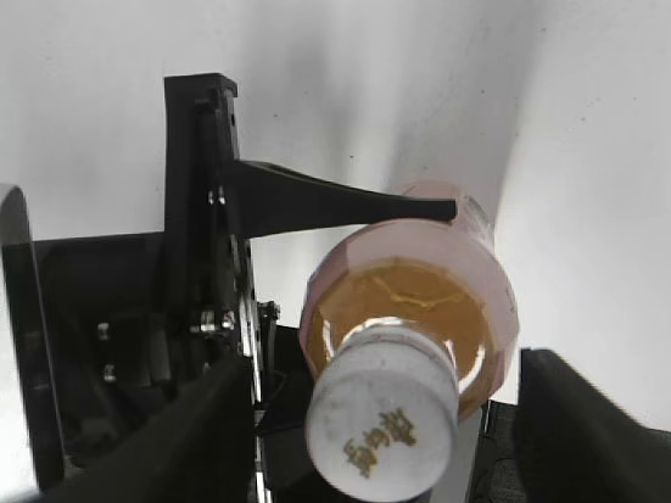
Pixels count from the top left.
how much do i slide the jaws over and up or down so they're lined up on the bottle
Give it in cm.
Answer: Right: 0.6 cm / up: 0.5 cm
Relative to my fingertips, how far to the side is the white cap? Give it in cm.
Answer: Left: 0.1 cm
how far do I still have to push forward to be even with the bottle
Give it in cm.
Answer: About 1.9 cm
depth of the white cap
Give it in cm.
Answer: About 11.4 cm
